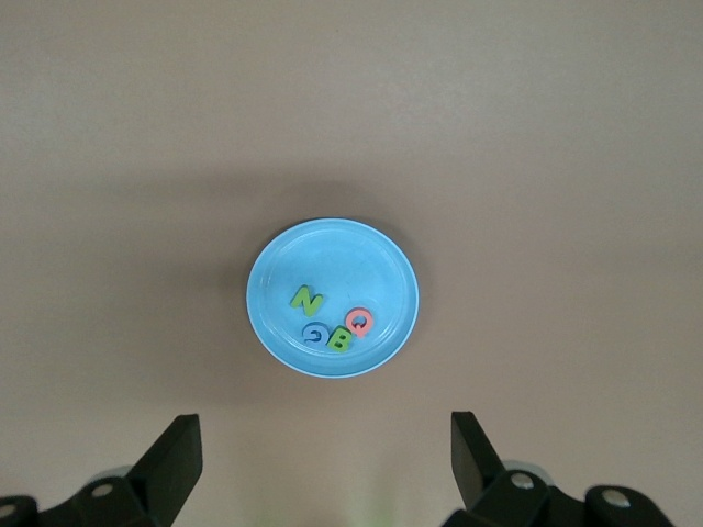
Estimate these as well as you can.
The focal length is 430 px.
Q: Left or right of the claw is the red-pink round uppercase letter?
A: Horizontally, the red-pink round uppercase letter is offset from the gripper to the right.
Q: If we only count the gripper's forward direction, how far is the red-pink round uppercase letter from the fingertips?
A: Moving straight along its axis, the tool tip reaches the level of the red-pink round uppercase letter after 0.347 m.
